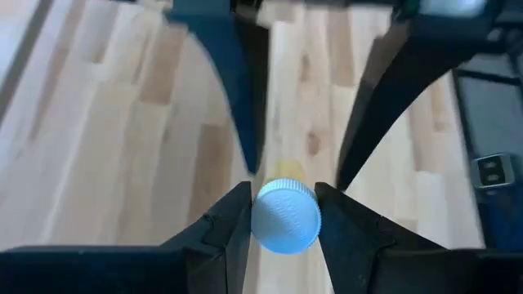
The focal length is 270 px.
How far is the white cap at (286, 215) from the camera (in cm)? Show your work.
Actual size ≈ 2.6 cm
Edge pixels: (284, 253), (288, 179)
Size in pixels = √((288 − 284)² + (253 − 179)²) = 74 px
Depth = focal length × actual size / size in pixels = 270 × 2.6 / 74 = 9.5 cm
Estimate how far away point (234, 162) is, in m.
0.334
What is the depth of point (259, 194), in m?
0.092
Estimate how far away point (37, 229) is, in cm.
27.0
